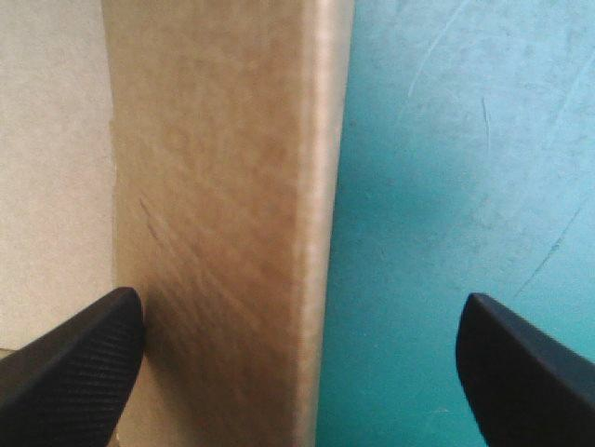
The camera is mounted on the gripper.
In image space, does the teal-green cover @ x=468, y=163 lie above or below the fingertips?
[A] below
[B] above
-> B
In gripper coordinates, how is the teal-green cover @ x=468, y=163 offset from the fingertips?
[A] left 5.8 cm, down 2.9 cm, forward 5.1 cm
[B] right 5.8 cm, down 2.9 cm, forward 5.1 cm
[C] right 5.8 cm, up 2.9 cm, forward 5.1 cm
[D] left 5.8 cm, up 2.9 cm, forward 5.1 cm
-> C
